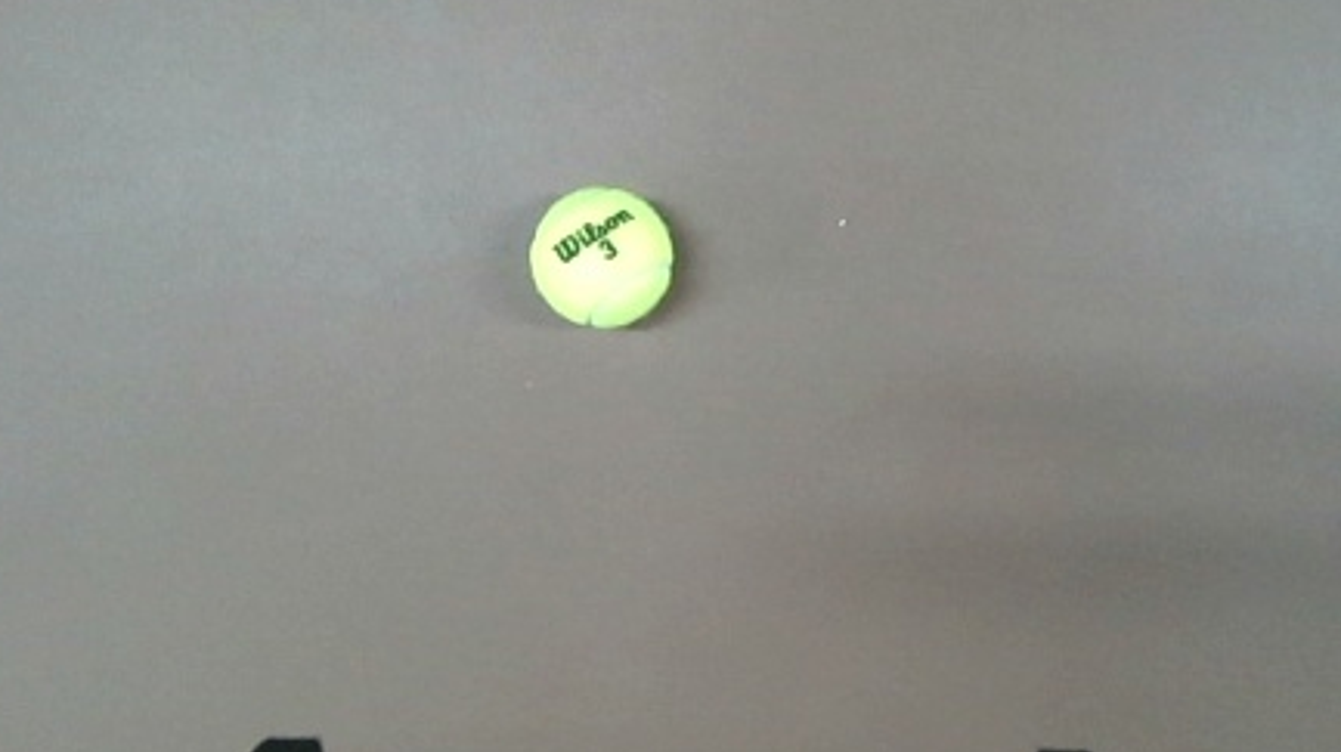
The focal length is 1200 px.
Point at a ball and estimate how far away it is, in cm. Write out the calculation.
Pixel: (605, 258)
Opposite edges: (531, 256), (673, 256)
Size in pixels = 673 - 531 = 142 px
True size: about 6.7 cm
Depth = focal length * true size / size in pixels = 1200 * 6.7 / 142 = 56.6 cm
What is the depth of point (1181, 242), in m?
0.627
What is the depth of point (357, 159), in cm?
61.6
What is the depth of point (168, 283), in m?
0.620
